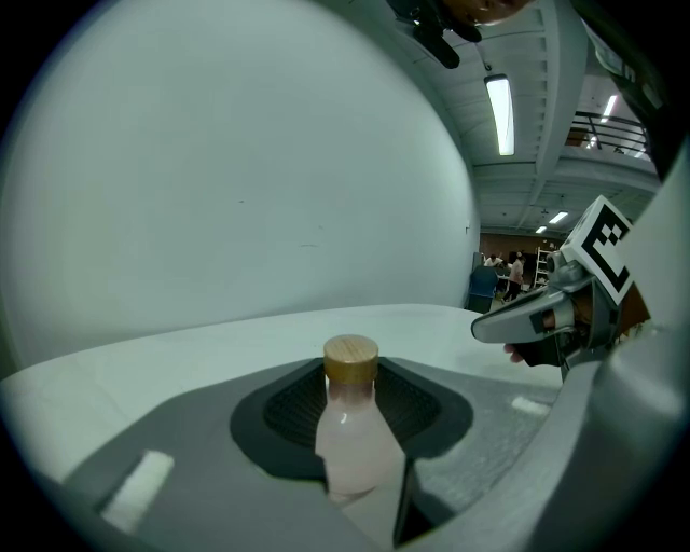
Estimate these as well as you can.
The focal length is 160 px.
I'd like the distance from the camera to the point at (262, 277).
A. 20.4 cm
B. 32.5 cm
B.
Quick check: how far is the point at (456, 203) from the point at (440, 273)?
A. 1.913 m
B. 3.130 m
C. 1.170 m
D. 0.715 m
D.
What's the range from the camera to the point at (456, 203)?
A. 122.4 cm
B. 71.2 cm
A.
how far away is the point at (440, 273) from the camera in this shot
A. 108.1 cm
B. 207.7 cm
A.
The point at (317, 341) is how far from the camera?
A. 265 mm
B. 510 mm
A.
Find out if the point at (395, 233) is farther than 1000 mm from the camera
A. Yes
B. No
B.
